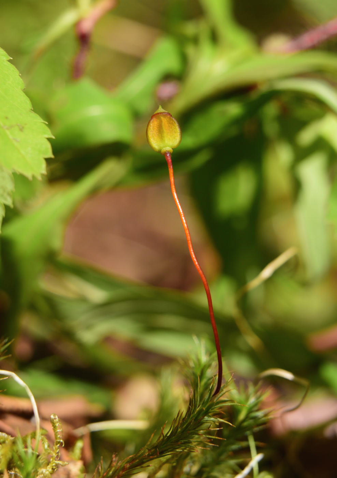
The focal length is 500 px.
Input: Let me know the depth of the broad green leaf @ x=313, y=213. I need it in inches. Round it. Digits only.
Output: 3
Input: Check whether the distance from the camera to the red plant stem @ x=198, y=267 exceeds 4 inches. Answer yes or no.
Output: No.
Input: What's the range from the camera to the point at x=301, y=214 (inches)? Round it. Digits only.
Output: 3
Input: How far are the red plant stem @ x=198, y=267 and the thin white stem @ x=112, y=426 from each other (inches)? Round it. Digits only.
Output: 1
